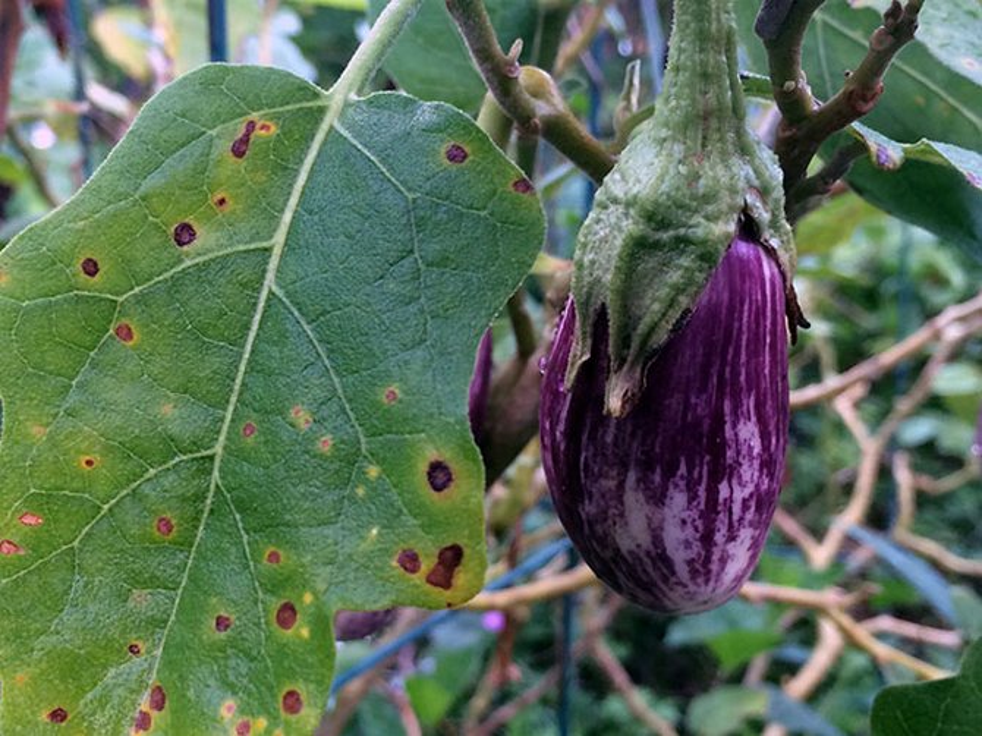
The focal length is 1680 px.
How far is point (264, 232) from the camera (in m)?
0.461
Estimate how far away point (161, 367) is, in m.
0.452
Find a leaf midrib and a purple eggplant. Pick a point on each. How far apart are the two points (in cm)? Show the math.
Leaf midrib: pixel (245, 355), depth ≈ 45.4 cm
Purple eggplant: pixel (677, 444), depth ≈ 44.1 cm
Gap across the image ≈ 11.8 cm
Depth gap = 45.4 - 44.1 = 1.3 cm
Distance = √(gap across the image² + depth gap²) = √(11.8² + 1.3²) = 11.9 cm
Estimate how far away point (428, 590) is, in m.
0.458
